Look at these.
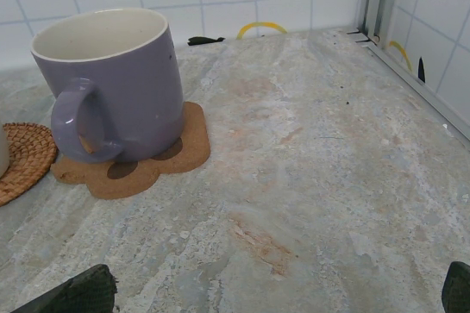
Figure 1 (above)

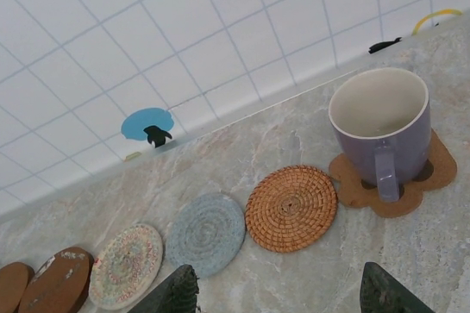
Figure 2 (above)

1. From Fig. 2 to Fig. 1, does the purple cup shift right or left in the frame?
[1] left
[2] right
[1]
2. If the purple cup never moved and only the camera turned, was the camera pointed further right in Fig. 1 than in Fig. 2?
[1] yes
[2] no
[1]
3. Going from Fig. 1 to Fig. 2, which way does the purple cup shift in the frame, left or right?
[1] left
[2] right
[2]
